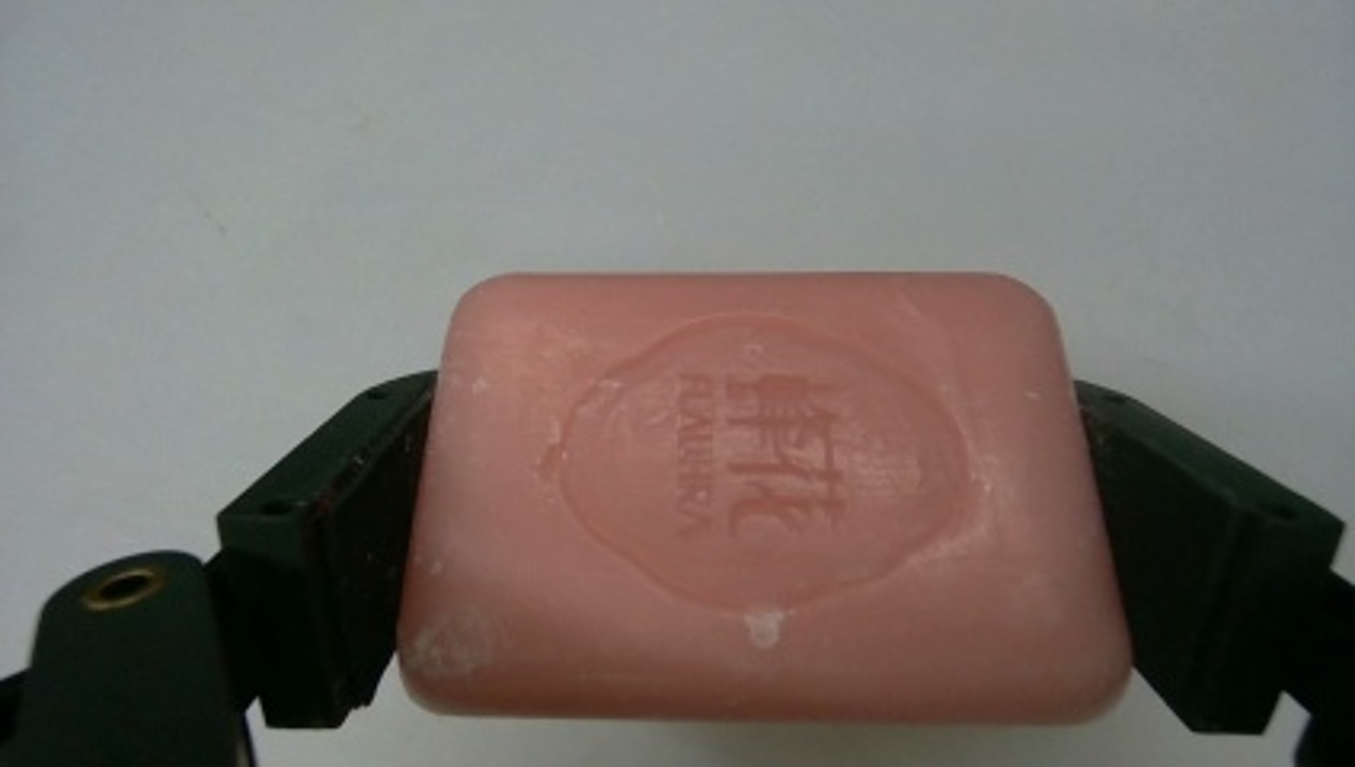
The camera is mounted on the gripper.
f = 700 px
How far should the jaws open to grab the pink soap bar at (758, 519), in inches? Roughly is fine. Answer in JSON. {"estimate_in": 2}
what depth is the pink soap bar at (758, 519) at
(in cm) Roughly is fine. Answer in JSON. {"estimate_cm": 7}
